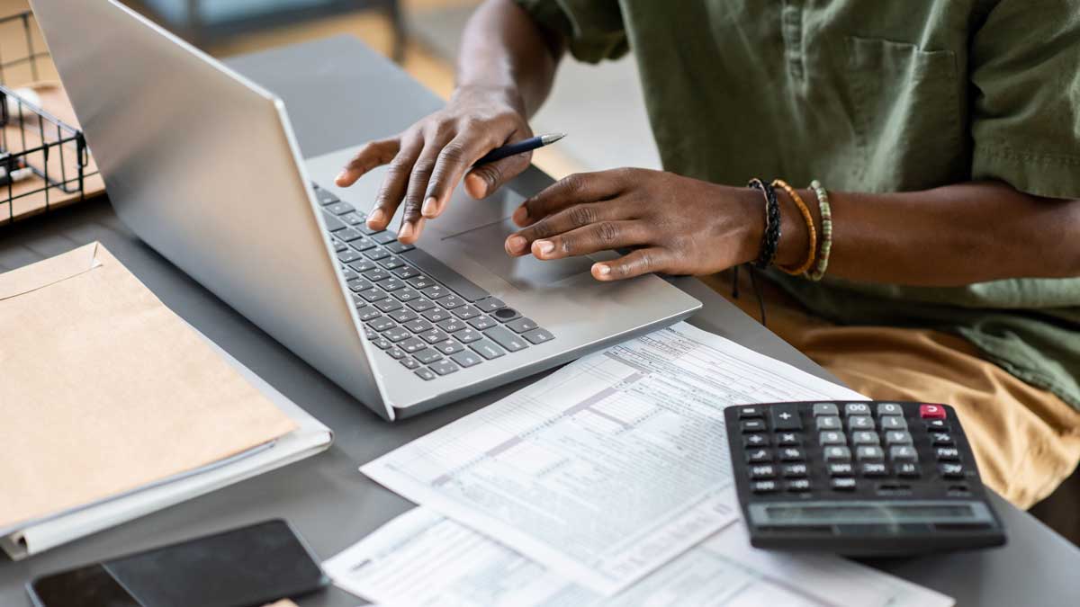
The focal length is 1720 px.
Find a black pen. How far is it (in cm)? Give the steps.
Location: (519, 147)
Opposite edges: (473, 165), (565, 133)
Apparent size = sqrt((565 - 473)^2 + (165 - 133)^2) = 97 px
Physical size ≈ 6.7 cm
Distance from the camera = focal length * physical size / apparent size = 1720 * 6.7 / 97 = 118.8 cm
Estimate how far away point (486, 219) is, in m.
1.177
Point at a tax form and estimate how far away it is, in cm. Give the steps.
Location: (603, 457)
Opposite edges: (395, 492), (862, 397)
Apparent size = sqrt((862 - 395)^2 + (492 - 397)^2) = 477 px
Physical size ≈ 26.6 cm
Distance from the camera = focal length * physical size / apparent size = 1720 * 26.6 / 477 = 95.9 cm
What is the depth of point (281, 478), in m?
0.960
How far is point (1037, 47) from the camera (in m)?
1.145
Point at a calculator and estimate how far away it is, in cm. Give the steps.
Location: (858, 478)
Opposite edges: (733, 457), (985, 498)
Apparent size = sqrt((985 - 733)^2 + (498 - 457)^2) = 255 px
Physical size ≈ 13.6 cm
Distance from the camera = focal length * physical size / apparent size = 1720 * 13.6 / 255 = 91.7 cm
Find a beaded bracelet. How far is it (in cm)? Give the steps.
Location: (824, 231)
Opposite edges: (820, 182), (822, 278)
Apparent size = sqrt((822 - 820)^2 + (278 - 182)^2) = 96 px
Physical size ≈ 6.5 cm
Distance from the camera = focal length * physical size / apparent size = 1720 * 6.5 / 96 = 116.5 cm
